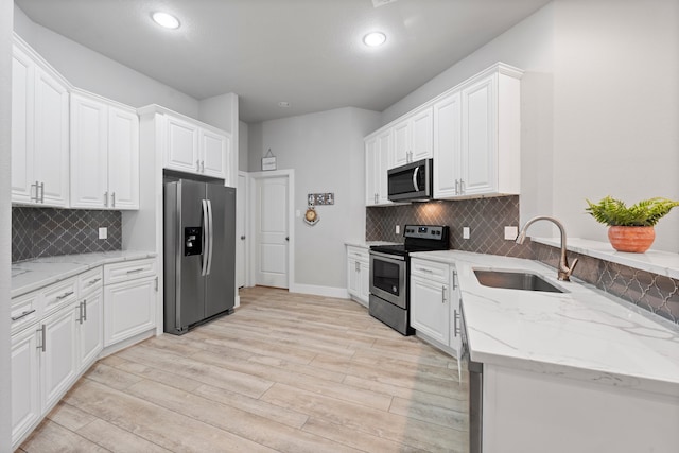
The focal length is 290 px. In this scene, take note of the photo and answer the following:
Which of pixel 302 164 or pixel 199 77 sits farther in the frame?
pixel 302 164

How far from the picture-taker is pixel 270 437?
1595mm

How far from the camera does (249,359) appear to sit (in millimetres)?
2486

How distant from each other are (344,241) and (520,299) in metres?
3.27

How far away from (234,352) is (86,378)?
1062 mm

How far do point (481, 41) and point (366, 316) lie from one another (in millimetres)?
3194

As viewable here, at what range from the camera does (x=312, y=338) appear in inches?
115

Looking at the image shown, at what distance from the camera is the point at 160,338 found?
9.55 ft

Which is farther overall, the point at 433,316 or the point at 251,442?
the point at 433,316

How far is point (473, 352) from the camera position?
29.5 inches

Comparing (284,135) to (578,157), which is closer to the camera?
(578,157)

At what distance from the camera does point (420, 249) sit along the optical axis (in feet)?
10.6

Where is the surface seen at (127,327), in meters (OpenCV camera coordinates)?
(-1.97, 0.94, 2.68)

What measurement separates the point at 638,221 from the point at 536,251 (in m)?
1.12

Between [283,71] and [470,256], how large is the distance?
2.89 metres

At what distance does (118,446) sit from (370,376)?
158cm

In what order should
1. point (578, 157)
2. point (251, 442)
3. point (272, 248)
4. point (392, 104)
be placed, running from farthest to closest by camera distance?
1. point (272, 248)
2. point (392, 104)
3. point (578, 157)
4. point (251, 442)

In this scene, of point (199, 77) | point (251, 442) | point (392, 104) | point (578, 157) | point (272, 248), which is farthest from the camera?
point (272, 248)

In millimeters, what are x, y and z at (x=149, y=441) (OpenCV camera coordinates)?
(-1035, 1171, 1563)

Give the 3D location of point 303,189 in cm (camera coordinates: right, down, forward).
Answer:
(-59, -61, 475)

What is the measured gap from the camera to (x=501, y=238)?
2.68m

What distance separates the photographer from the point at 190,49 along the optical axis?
115 inches

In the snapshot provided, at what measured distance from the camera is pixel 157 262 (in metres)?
2.98
